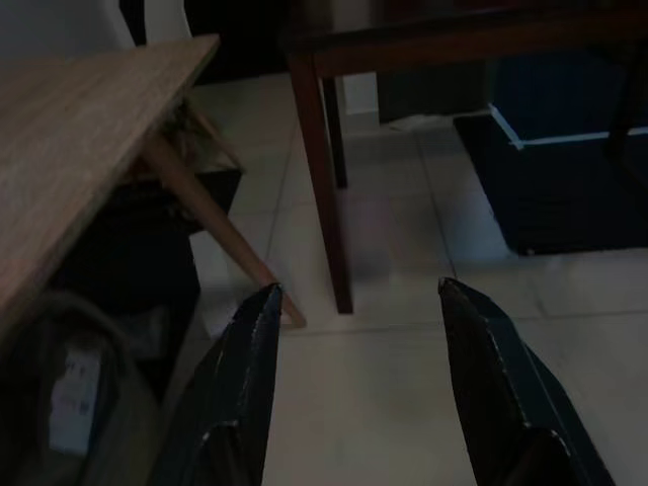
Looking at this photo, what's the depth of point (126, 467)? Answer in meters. about 0.534 meters
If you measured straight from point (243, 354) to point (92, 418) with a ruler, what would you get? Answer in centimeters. about 56.0 centimeters
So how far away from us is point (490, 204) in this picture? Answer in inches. about 48.5 inches
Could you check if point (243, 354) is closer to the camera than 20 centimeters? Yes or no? yes
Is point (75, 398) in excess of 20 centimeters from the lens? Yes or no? yes
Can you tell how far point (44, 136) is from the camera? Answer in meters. about 0.440 meters
